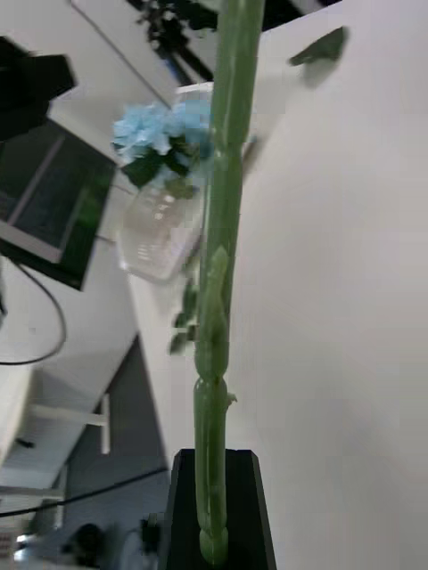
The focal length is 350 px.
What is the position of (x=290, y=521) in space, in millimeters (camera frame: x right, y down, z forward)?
(73, 214, 315)

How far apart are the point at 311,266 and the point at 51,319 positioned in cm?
261.8

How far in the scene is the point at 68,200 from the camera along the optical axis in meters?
1.68

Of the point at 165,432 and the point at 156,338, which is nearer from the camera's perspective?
the point at 165,432

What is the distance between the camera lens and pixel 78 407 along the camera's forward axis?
3.13 meters

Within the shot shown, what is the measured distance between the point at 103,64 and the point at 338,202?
2106 mm

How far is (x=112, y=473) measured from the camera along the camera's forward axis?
2.53 meters

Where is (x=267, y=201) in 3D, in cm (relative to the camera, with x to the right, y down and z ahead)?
(8.8, -12.9, 53.5)

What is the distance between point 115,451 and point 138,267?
2.38 metres

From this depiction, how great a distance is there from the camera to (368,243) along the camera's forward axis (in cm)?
34.5

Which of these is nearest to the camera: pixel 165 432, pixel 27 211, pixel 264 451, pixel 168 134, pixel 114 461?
pixel 264 451

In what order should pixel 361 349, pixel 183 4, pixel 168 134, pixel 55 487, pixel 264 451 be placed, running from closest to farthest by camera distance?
pixel 361 349
pixel 264 451
pixel 168 134
pixel 183 4
pixel 55 487

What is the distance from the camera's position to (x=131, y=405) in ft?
8.61

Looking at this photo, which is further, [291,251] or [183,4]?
[183,4]

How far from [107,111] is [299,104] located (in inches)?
74.34

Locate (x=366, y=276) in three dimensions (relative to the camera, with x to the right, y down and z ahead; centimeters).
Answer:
(15.0, -0.9, 33.4)

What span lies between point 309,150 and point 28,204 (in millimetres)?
1383

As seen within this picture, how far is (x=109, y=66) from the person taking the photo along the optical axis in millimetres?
1995

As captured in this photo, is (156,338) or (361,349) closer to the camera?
(361,349)

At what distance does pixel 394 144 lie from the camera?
0.36 metres

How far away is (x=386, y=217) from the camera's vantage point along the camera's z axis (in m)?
0.34

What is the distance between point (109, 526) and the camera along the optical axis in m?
2.30

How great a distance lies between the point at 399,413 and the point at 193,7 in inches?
42.77
